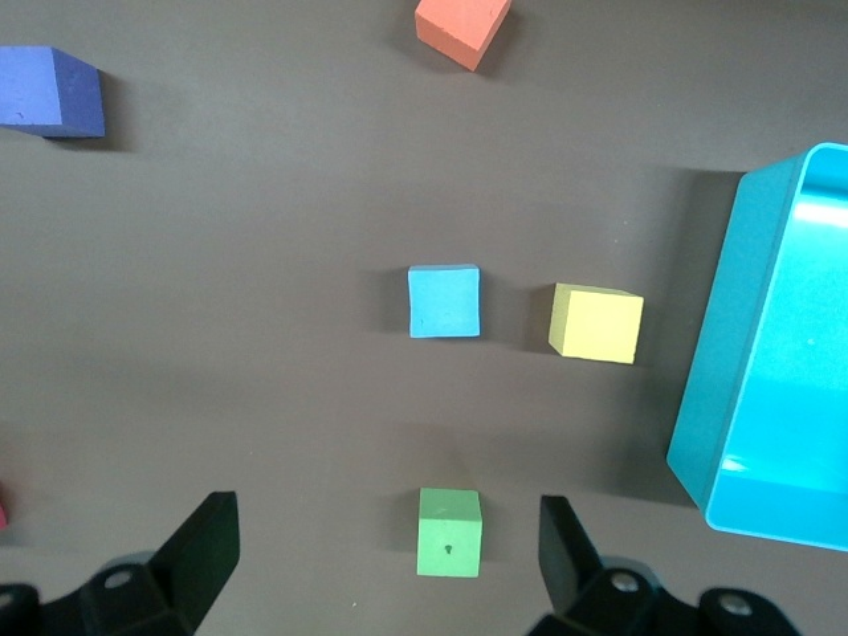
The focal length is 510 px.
Input: Would pulling the orange cube seen at <460, 27> toward the yellow cube seen at <596, 321> mean dragging it to the left in the image?
Output: no
Input: If the arm must approach the yellow cube seen at <596, 321> from the side without crossing over the orange cube seen at <460, 27> in the image, should it come from the left or right?
Output: right
Input: A scan reads the image's pixels row by row starting from the bottom. Which does it reach first, the yellow cube seen at <596, 321> or the orange cube seen at <460, 27>?
Output: the yellow cube
